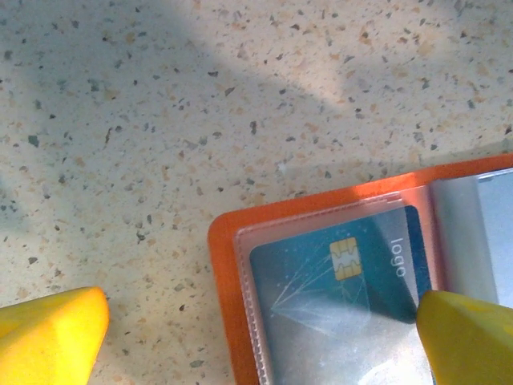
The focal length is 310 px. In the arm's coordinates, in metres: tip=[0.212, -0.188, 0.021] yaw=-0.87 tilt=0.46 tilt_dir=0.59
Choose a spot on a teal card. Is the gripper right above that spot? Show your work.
Teal card: pixel (345, 272)
Going straight down, the gripper lands at: (260, 306)
Gap right in the picture ~ 0.025 m
Gap up in the picture ~ 0.011 m
Picture right, in the arm's axes = (cos(yaw), sin(yaw)) = (cos(-0.87), sin(-0.87)) = (0.645, -0.764)
Picture up, in the arm's axes = (-sin(yaw), cos(yaw)) = (0.764, 0.645)
Move = gap right * picture right + gap up * picture up = 0.025 * (0.645, -0.764) + 0.011 * (0.764, 0.645) = (0.025, -0.012) m
New position = tip + move = (0.212, -0.188) + (0.025, -0.012) = (0.237, -0.200) m
Distance to move = sqrt(0.025**2 + (-0.012)**2) = 0.028 m
Lined up (within 0.02 m)? 0.028 >= 0.02, so no
